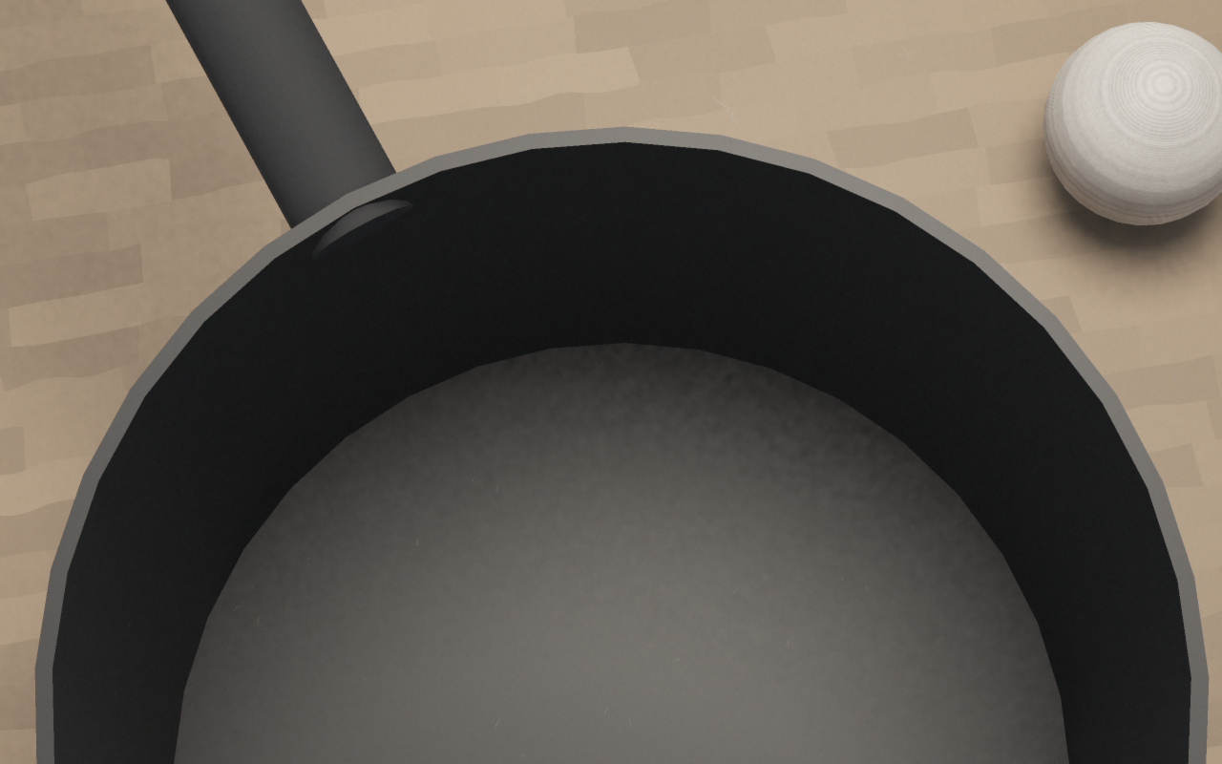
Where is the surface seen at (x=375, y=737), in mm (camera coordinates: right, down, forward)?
(-50, 75, 570)

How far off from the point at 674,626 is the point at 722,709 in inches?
0.80

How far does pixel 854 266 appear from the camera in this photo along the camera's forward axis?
1.699 ft

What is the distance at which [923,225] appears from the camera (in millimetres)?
485

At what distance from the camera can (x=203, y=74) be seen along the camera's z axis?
0.618 metres

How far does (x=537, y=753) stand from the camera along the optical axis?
56.9 cm

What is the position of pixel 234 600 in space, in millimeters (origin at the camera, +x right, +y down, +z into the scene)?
(-80, 47, 579)

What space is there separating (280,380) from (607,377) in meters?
0.089

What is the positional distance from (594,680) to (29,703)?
120 millimetres

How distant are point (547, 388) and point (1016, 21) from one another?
0.139 m

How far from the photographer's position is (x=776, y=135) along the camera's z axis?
61.3 centimetres

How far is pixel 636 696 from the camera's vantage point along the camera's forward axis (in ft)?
1.878

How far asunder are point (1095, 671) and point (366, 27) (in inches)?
8.76

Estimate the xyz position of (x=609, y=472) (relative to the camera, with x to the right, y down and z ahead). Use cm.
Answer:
(0.0, 2.0, 58.7)

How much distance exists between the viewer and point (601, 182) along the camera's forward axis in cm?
50.7

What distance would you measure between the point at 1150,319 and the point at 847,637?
0.100 m

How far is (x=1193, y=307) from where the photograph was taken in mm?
601

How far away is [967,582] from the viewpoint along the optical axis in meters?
0.579
